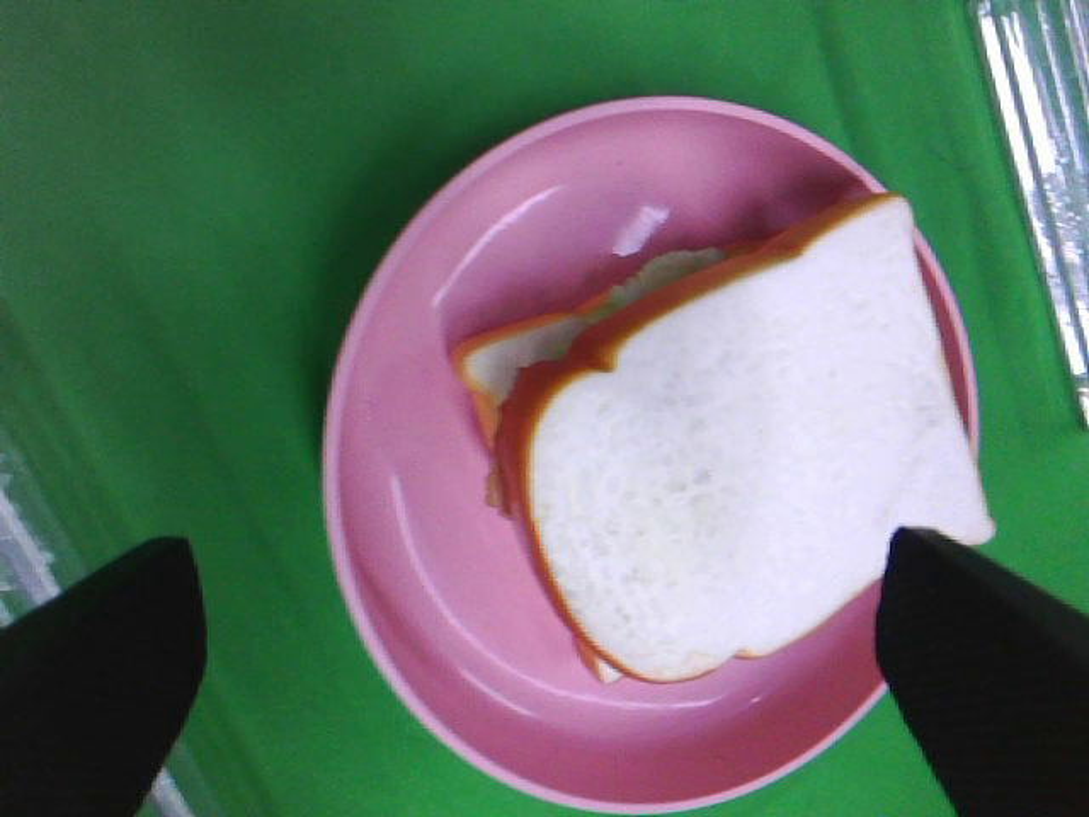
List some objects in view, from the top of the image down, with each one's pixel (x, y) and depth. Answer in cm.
1. clear plastic tray: [1037, 51]; 31.1 cm
2. white bread sandwich: [710, 467]; 23.2 cm
3. pink bowl: [441, 589]; 25.0 cm

